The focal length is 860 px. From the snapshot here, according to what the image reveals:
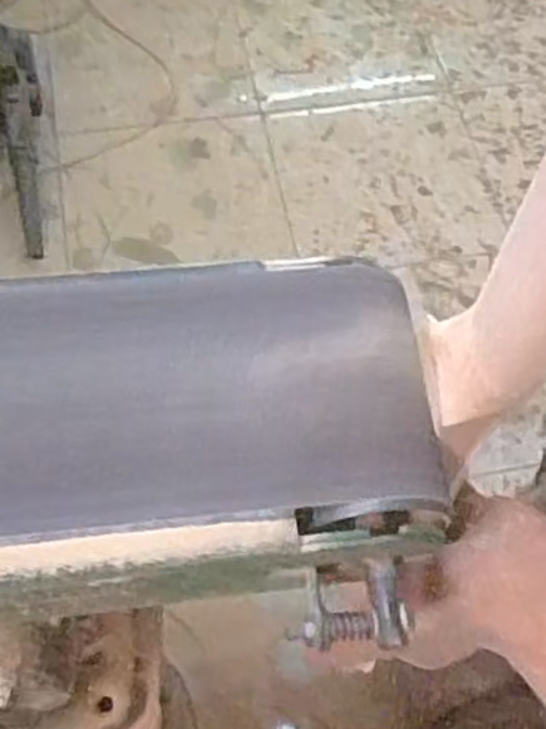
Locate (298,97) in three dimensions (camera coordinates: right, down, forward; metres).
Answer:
(0.050, -0.531, 1.677)

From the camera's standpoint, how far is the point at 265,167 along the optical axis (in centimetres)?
158.5

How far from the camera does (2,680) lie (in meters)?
0.382

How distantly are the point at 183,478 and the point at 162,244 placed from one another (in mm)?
1257

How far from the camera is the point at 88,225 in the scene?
152.0 centimetres

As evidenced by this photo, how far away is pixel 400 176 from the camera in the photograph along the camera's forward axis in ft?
5.258

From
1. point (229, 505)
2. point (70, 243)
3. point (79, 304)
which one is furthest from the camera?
point (70, 243)

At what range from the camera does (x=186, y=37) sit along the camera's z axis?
173.0cm

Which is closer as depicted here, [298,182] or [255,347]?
[255,347]

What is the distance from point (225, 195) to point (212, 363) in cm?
126.8

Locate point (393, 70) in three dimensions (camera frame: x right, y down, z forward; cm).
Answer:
(24.5, -59.9, 171.1)

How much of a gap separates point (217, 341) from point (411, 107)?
4.788ft

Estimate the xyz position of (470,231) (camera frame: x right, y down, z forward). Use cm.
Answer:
(36.2, -24.4, 155.1)

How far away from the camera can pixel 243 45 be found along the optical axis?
173.1 centimetres

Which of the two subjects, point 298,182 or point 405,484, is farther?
point 298,182

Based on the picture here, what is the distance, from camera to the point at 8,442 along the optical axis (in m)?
0.312

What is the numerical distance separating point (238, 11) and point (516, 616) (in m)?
1.655

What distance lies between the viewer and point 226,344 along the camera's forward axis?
13.14 inches

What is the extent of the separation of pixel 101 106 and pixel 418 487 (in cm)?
147.3

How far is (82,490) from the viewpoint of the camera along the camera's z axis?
309 millimetres

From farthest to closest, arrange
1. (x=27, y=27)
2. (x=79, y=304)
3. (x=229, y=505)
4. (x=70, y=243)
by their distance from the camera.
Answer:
1. (x=27, y=27)
2. (x=70, y=243)
3. (x=79, y=304)
4. (x=229, y=505)

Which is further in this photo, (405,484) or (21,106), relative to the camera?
(21,106)

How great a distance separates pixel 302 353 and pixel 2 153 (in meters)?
1.333
